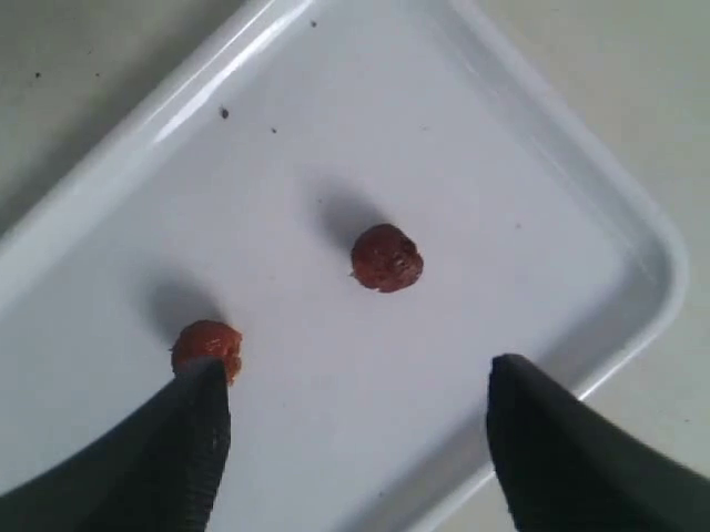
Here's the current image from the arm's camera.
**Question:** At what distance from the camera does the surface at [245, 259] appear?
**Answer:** 217 millimeters.

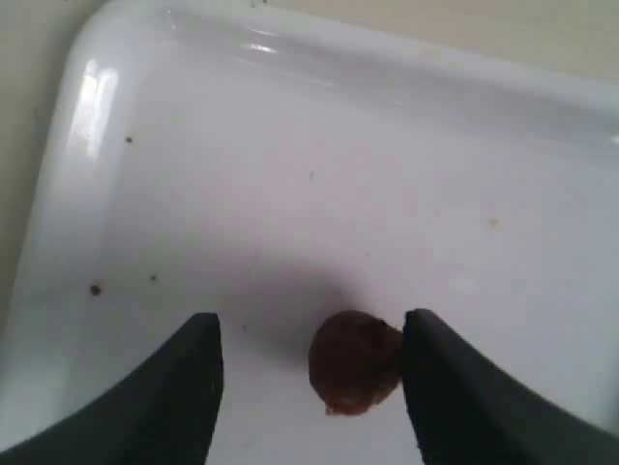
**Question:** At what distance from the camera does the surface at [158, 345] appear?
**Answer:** 147 millimeters.

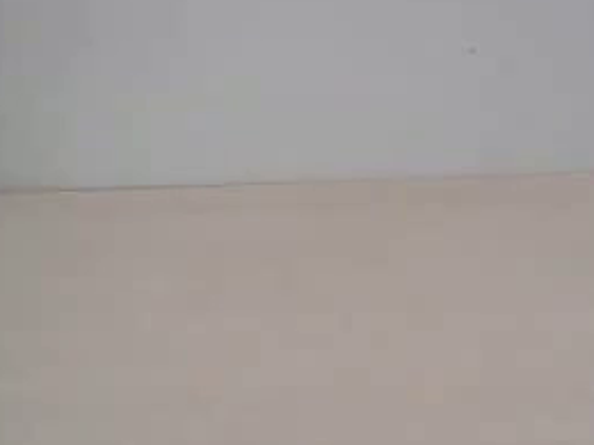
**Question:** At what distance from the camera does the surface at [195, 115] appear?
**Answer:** 675 millimeters.

